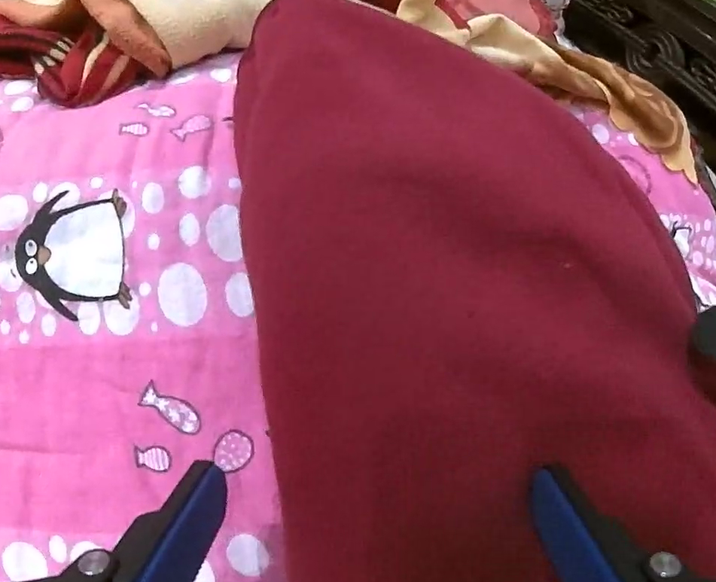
Prompt: Give the depth of the point at column 535, row 245 relative to the camera. Roughly is fine.
Response: I'd say 13cm.

Prompt: How far away from the viewer does the point at column 501, row 560 sit? Roughly is fine.
Response: Looks like 10cm.

Prompt: What distance separates the point at column 172, row 364 from the camera? Roughly is fine.
Response: I'd say 16cm.

Prompt: how far is it the point at column 577, row 47 to the point at column 659, row 153
Roughly is fine.
Response: About 81cm, straight-line.

